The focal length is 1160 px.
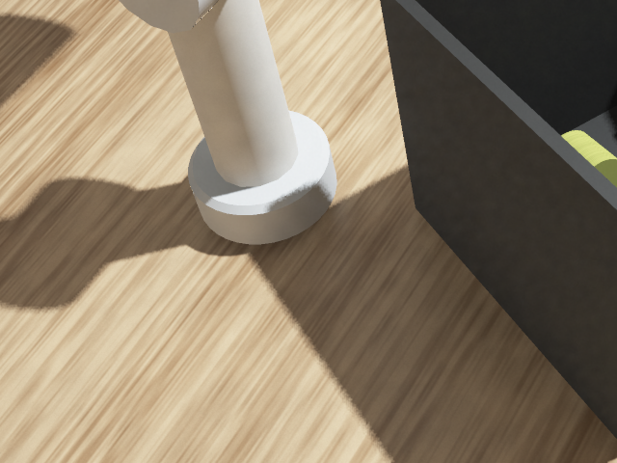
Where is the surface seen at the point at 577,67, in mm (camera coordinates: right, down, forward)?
(157, -96, 677)

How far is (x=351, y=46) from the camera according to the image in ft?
2.639

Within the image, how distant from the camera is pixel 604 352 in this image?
0.536 metres

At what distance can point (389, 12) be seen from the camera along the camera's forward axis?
1.888 feet

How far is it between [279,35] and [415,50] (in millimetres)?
273

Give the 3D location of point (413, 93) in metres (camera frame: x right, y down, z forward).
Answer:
(0.054, -0.072, 0.602)

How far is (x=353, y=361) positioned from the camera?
2.087 feet

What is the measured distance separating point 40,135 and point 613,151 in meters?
0.384

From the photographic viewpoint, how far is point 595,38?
2.191ft

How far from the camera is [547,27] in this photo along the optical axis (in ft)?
2.106

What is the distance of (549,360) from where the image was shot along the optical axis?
61.1 cm

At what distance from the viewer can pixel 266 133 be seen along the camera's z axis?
2.160 feet

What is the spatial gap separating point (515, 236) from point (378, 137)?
19.3 centimetres

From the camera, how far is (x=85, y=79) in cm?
83.4

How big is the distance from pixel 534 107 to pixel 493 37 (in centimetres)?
7.2

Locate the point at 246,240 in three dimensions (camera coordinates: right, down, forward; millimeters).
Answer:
(-37, 5, 697)

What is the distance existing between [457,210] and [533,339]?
0.261ft

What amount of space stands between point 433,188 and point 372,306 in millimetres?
75
